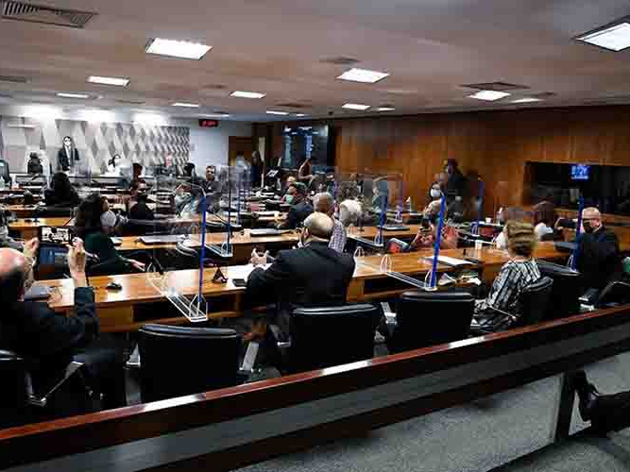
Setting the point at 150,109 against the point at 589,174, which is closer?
the point at 589,174

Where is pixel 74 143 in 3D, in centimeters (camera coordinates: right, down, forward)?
(-698, -269, 1442)

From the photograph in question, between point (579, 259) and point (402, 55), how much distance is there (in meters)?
2.44

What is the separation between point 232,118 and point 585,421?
1427 cm

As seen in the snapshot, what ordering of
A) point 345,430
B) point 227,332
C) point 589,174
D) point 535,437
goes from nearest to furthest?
1. point 345,430
2. point 227,332
3. point 535,437
4. point 589,174

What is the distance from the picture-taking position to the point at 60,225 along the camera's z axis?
5.87 metres

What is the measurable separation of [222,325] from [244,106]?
746 centimetres

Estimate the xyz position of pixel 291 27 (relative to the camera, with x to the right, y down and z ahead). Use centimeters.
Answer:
(-17, -150, 363)

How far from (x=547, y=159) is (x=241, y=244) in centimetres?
613

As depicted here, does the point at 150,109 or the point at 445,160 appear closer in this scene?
the point at 445,160

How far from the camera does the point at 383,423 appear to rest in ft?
5.51

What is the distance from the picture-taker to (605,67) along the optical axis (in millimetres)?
4734

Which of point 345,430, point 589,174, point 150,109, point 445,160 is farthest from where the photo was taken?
point 150,109

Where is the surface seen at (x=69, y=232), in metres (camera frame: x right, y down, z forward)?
(-2.08, -0.03, 4.21)

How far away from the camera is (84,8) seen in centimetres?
328

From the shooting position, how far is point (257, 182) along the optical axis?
53.1 feet

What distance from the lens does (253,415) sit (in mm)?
1424

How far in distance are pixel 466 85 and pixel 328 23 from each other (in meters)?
3.47

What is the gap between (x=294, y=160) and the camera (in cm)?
1499

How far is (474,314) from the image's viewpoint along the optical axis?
3.42m

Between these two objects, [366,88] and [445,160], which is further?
[445,160]

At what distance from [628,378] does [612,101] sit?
17.6 feet

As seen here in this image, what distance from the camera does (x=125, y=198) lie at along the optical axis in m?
8.21
